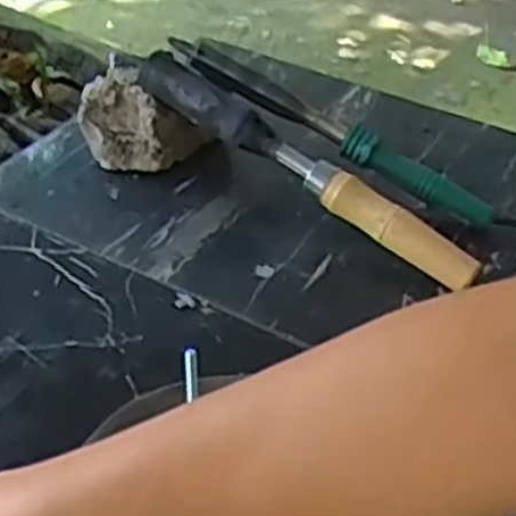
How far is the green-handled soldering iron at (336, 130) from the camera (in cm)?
70.2
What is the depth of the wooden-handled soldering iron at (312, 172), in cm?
65.6
